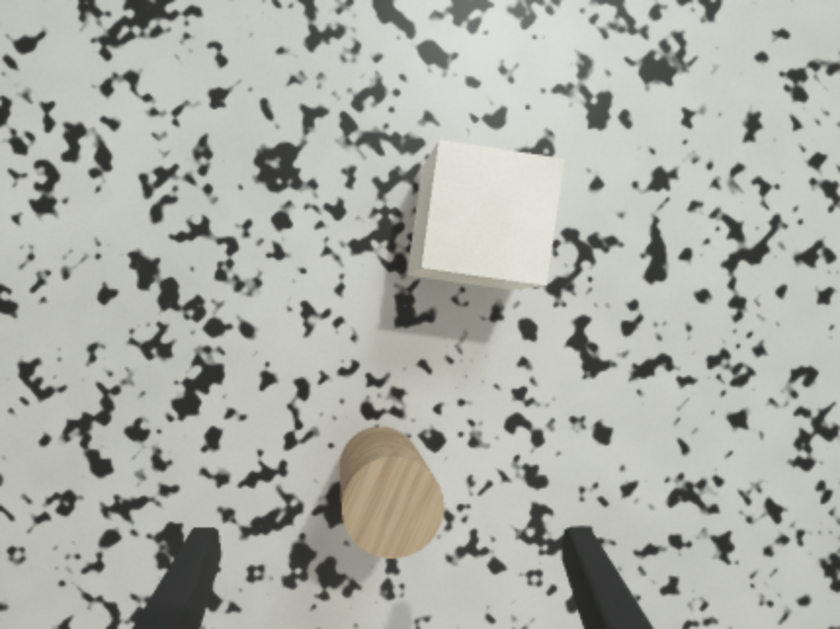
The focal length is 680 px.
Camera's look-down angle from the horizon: 83 degrees
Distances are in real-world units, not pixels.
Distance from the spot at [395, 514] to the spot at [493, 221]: 3 inches
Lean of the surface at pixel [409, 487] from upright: 90 degrees
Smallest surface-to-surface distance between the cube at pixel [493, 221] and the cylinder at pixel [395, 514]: 2 inches
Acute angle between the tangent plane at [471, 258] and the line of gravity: 90 degrees
